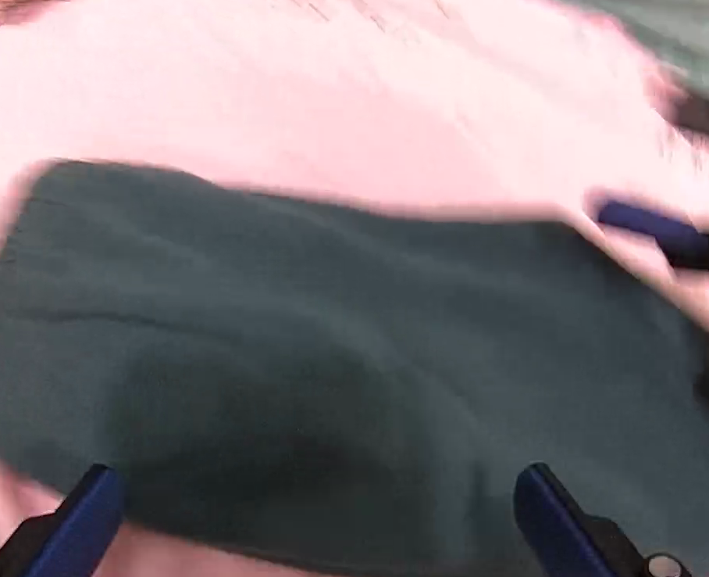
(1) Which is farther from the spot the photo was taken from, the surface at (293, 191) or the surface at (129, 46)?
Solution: surface at (129, 46)
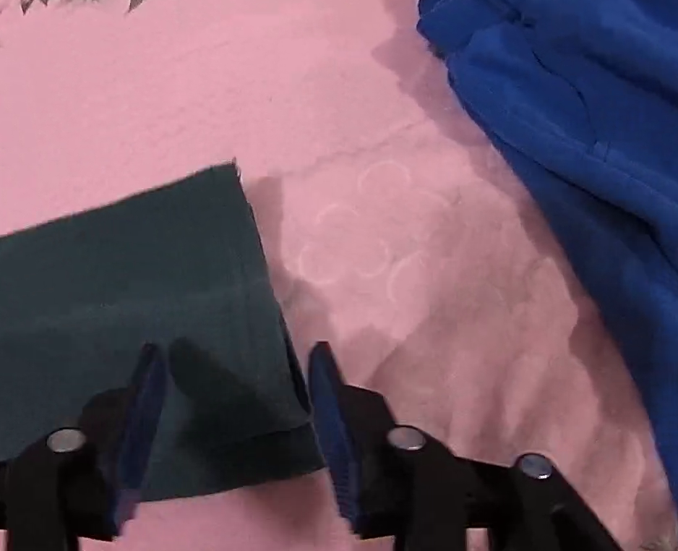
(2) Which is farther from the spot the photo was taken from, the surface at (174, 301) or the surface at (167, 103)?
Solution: surface at (167, 103)
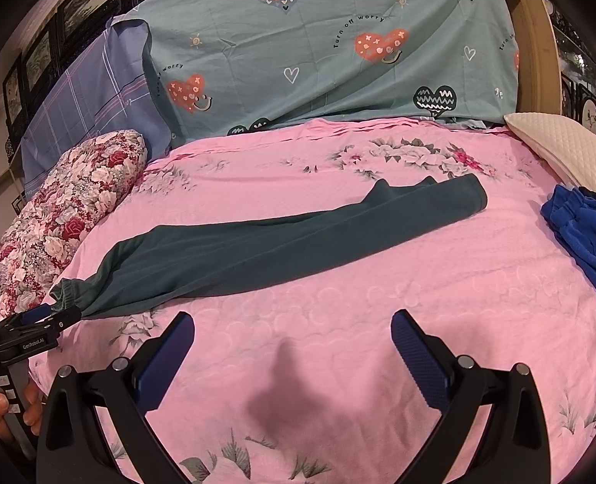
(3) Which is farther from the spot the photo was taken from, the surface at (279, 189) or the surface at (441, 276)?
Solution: surface at (279, 189)
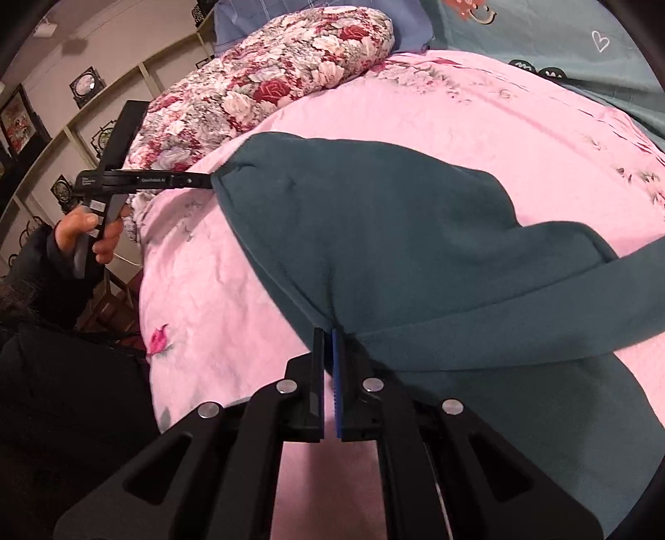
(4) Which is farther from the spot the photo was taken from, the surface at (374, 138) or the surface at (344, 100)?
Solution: surface at (344, 100)
